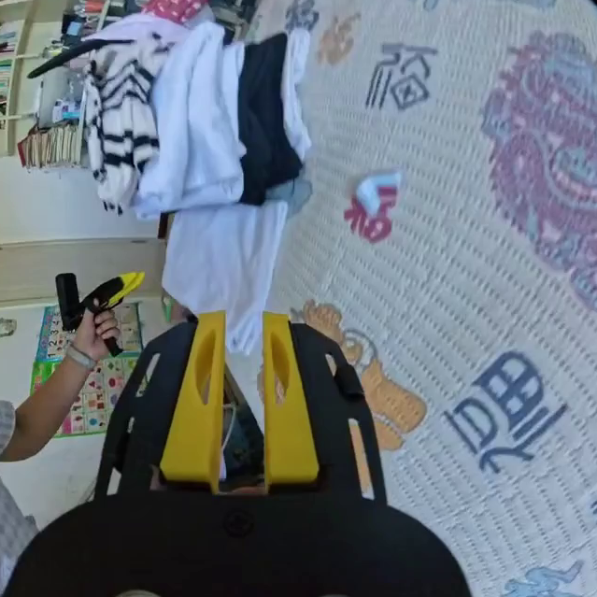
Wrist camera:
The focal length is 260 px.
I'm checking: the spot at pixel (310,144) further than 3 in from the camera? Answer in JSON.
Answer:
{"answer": true}
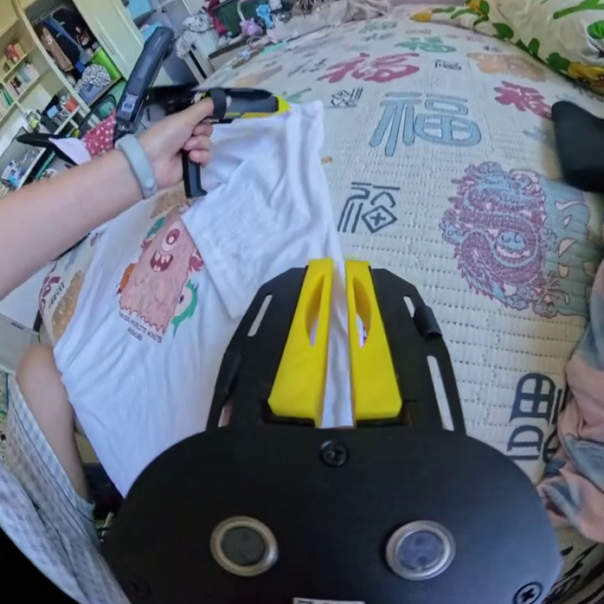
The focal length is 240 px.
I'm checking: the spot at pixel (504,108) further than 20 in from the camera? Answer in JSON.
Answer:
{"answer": false}
